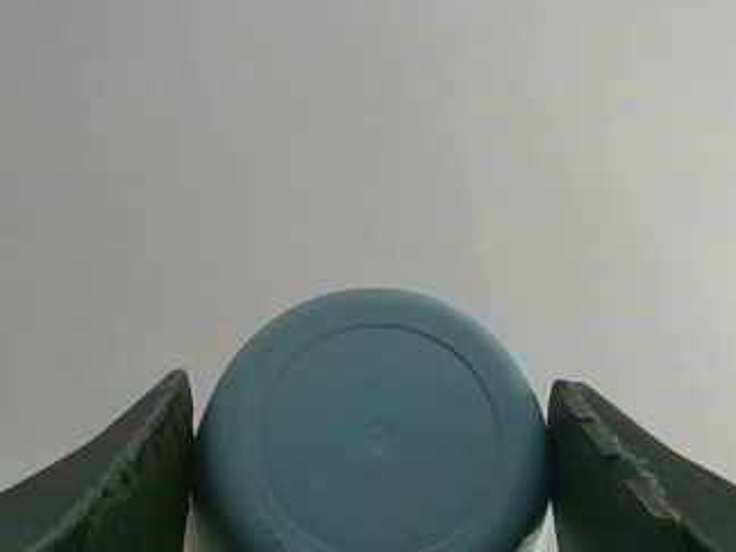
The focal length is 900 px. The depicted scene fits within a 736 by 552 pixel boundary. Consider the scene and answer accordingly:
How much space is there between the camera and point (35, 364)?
2.523 feet

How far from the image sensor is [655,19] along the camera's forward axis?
819mm

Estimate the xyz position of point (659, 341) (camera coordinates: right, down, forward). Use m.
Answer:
(0.277, 0.063, 0.835)

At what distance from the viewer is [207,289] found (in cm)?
78.3

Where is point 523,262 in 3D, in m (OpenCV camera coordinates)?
(0.143, -0.012, 0.815)

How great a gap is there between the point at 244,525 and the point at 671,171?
774 millimetres

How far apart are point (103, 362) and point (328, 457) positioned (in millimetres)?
682

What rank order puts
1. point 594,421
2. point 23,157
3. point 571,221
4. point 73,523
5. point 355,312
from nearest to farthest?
point 73,523
point 594,421
point 355,312
point 23,157
point 571,221

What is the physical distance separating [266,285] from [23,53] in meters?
0.28

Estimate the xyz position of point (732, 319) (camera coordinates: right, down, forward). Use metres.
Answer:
(0.351, 0.042, 0.842)

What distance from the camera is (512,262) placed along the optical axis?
0.81 m

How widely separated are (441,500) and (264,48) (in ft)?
2.28

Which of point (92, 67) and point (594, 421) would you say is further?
point (92, 67)

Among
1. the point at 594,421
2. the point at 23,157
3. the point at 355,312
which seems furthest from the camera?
the point at 23,157

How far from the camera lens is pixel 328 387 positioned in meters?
0.14

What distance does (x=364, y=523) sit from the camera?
5.03 inches

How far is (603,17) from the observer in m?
0.81

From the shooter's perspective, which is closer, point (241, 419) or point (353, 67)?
point (241, 419)

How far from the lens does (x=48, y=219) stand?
2.508ft

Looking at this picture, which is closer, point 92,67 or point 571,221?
point 92,67

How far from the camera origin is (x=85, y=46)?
76.1 cm

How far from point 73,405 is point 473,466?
70.1 centimetres

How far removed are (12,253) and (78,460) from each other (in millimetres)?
711
